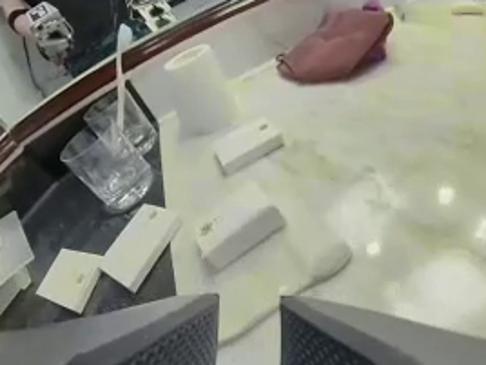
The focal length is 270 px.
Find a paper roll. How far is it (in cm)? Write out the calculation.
Location: (200, 93)
Opposite edges: (172, 99), (226, 83)
Size in the image = √((226 - 172)² + (99 - 83)²) = 56 px
Real size ≈ 7.5 cm
Distance = focal length · real size / size in the image = 270 · 7.5 / 56 = 36.2 cm
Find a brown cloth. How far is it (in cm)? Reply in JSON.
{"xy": [349, 39], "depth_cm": 35.4}
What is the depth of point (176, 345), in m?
0.066
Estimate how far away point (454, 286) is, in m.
0.138
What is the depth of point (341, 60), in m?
0.340
